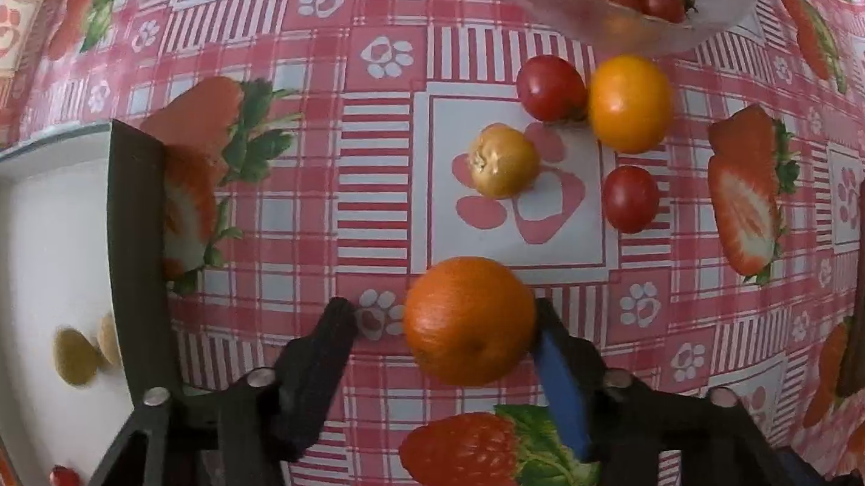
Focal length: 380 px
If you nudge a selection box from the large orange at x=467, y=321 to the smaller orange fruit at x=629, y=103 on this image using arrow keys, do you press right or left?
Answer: Right.
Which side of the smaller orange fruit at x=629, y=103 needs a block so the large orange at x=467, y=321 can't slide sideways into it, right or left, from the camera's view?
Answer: Left.
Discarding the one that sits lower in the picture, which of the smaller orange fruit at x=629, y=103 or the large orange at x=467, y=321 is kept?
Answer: The smaller orange fruit.
